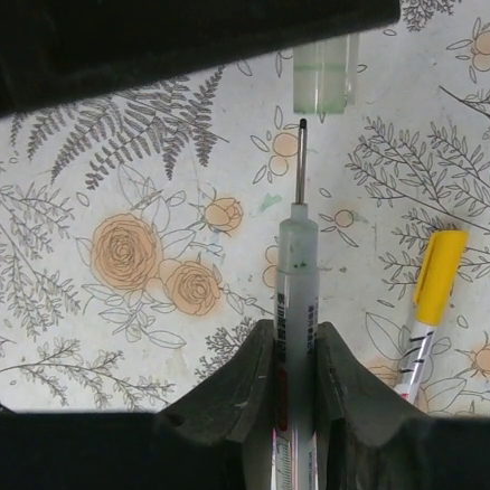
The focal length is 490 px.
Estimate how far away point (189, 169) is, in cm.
23.3
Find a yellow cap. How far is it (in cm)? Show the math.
Location: (446, 241)
Edges: (423, 321), (451, 230)
Apparent size = sqrt((451 - 423)^2 + (321 - 230)^2) = 95 px
True size ≈ 4.0 cm
Distance from the camera = focal length * true size / apparent size = 490 * 4.0 / 95 = 20.6 cm
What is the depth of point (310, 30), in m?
0.09
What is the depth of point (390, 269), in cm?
21.7
